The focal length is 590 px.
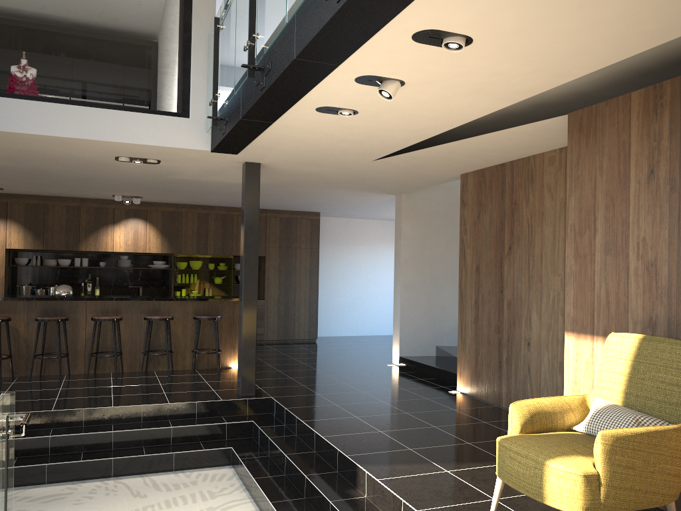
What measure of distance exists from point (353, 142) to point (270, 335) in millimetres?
6927

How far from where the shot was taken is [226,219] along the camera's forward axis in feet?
38.0

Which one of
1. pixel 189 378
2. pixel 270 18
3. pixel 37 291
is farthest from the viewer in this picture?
pixel 37 291

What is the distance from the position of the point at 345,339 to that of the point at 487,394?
6.34 metres

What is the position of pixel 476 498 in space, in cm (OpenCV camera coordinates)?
(88, 151, 381)

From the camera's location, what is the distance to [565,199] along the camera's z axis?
5.65 m

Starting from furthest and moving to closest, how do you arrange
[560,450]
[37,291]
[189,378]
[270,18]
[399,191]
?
1. [37,291]
2. [399,191]
3. [189,378]
4. [270,18]
5. [560,450]

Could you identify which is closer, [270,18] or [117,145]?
[270,18]

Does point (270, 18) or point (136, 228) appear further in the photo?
point (136, 228)

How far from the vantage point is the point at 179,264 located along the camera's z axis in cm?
1165

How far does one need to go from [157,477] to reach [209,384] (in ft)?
6.20

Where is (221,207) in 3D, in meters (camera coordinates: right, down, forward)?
(-2.33, -1.10, 11.55)

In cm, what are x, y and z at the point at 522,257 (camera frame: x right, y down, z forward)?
(192, -6, 621)

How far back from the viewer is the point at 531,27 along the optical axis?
9.78 ft

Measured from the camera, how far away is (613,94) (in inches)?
199

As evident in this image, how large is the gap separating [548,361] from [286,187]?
15.3 feet

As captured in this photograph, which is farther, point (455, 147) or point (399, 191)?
point (399, 191)

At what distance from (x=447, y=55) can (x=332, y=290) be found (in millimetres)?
10147

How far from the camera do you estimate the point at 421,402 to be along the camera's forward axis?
664 centimetres

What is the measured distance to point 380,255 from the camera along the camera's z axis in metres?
13.8

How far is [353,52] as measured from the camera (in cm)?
332

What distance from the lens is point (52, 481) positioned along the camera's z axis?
5395 mm

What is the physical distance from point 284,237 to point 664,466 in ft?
31.3
